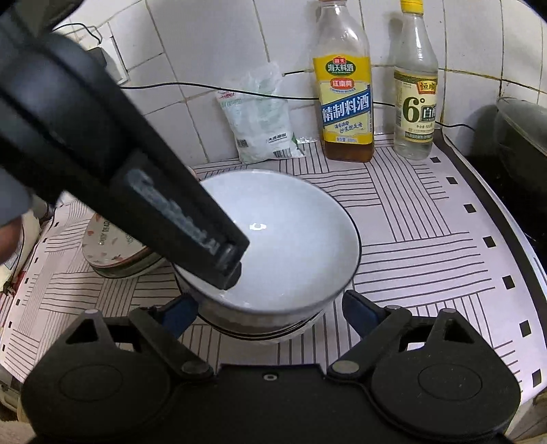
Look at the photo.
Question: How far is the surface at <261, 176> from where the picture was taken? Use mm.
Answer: 165

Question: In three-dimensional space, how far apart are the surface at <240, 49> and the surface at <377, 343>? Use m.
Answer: 0.389

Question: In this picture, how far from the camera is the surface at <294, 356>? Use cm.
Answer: 18.4

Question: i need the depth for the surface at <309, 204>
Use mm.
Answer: 153

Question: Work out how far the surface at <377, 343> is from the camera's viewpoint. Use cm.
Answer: 6.3

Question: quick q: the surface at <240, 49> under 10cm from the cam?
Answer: No.

